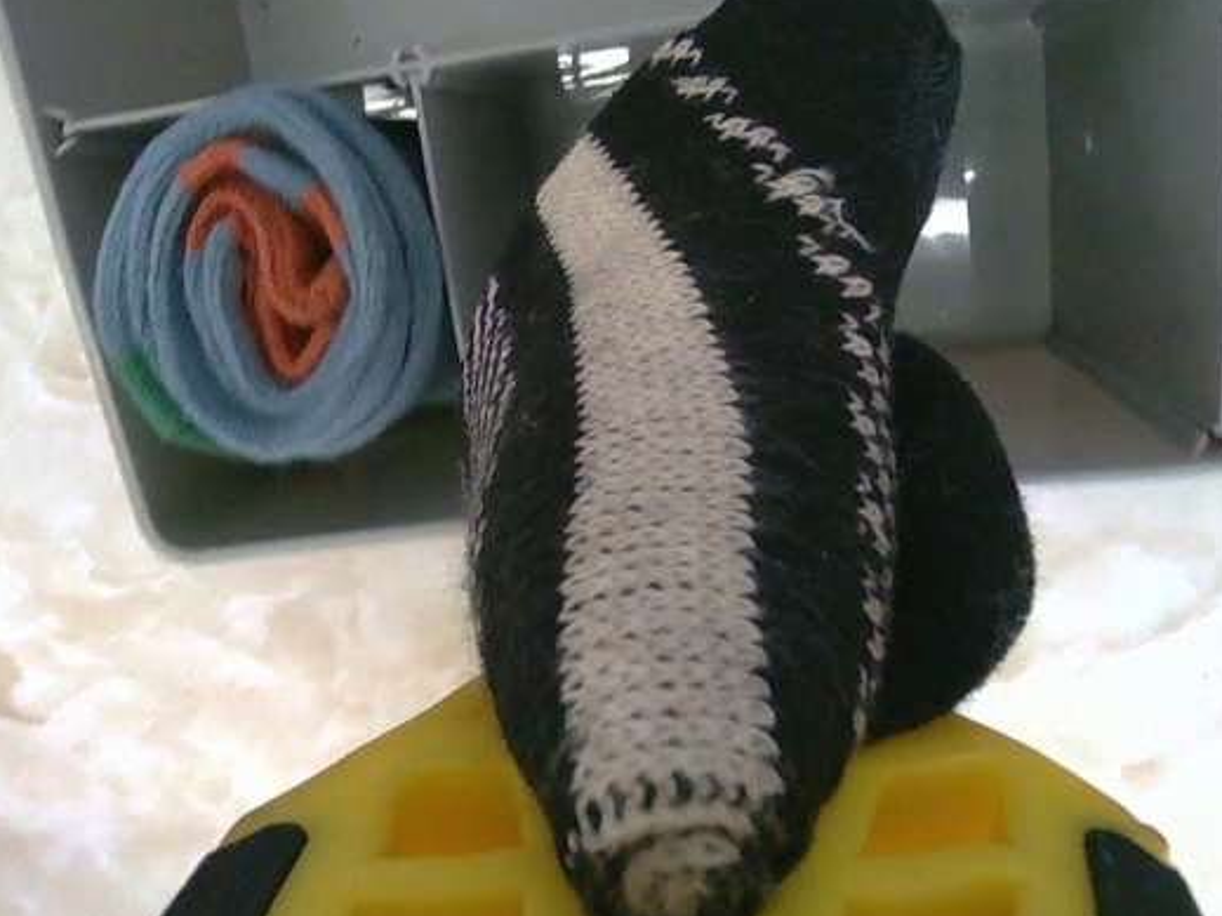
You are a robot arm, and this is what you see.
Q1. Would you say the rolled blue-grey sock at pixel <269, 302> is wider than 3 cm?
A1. yes

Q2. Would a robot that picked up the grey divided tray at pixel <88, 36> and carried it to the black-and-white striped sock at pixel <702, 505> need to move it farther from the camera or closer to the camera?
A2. closer

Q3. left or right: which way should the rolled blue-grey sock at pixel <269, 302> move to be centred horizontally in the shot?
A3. right

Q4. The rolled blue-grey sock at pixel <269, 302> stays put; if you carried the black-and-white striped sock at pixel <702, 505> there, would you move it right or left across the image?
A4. left

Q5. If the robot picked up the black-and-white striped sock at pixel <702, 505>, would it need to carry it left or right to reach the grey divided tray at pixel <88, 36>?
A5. left

